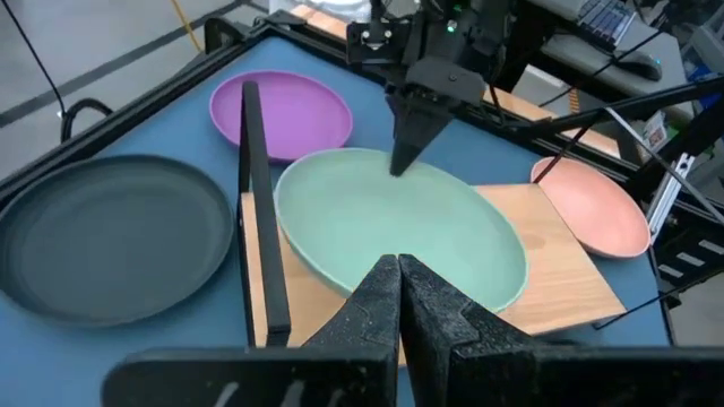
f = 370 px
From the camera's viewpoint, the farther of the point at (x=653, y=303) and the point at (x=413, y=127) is the point at (x=653, y=303).
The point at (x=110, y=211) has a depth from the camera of 37.1 centimetres.
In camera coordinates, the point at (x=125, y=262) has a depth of 34.4 centimetres.
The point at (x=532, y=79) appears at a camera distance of 97.9 centimetres.
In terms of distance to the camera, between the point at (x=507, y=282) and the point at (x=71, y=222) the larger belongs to the point at (x=71, y=222).
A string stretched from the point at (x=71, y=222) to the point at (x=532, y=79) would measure 103.0 centimetres.
